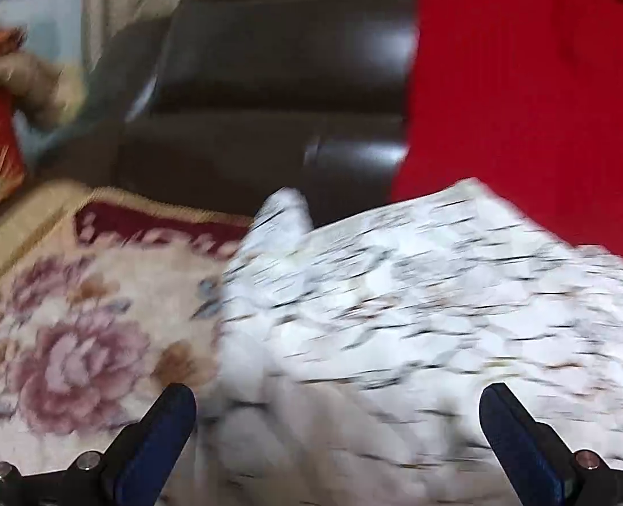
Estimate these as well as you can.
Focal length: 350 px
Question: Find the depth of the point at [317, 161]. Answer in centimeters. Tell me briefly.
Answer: 39.1 centimetres or so.

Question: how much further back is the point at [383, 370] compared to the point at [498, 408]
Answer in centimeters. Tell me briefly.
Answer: Approximately 6.2 centimetres.

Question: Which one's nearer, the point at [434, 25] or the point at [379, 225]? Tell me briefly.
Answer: It's the point at [379, 225].

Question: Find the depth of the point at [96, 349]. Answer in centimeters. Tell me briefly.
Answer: The point at [96, 349] sits about 20.4 centimetres away.

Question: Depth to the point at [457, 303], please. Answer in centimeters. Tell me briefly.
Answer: Roughly 16.6 centimetres from the viewpoint.

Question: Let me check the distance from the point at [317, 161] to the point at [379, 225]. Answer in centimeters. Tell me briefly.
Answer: They're about 18.9 centimetres apart.

